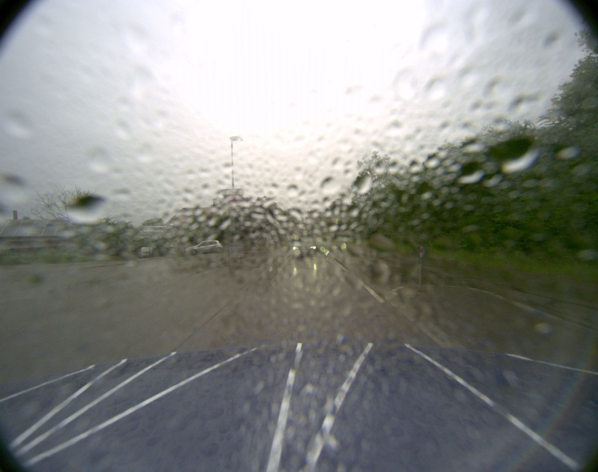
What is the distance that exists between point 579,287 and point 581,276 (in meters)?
0.55

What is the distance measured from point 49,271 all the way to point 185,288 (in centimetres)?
973

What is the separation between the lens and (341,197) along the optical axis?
6902 centimetres

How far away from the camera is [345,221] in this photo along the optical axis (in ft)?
135

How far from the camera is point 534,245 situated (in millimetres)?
8413

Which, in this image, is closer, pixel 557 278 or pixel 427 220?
pixel 557 278

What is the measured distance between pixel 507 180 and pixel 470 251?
3950mm

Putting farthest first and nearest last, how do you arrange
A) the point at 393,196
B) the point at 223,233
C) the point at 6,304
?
the point at 223,233, the point at 393,196, the point at 6,304

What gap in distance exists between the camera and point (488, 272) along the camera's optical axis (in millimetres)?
8264

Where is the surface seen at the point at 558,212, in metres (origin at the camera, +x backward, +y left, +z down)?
(-7.04, -8.66, -0.87)

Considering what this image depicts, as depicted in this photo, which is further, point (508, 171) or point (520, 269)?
point (508, 171)

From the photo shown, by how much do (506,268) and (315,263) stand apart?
27.0 feet

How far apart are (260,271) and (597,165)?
1340 centimetres

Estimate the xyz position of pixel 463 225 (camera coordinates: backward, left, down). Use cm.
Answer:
(-1192, -929, -70)

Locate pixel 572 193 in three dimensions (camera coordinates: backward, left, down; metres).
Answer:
(-7.60, -9.86, -1.61)

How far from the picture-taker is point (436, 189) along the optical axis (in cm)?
1382

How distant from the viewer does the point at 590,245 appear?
21.1ft

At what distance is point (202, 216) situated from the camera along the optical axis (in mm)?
26589

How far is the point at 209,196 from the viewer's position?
11276 mm

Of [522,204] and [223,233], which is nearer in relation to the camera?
[522,204]

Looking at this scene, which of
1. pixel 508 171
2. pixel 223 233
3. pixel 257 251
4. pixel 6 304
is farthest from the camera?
pixel 223 233

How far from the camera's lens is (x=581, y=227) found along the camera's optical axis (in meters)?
6.84

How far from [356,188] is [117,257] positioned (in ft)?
106
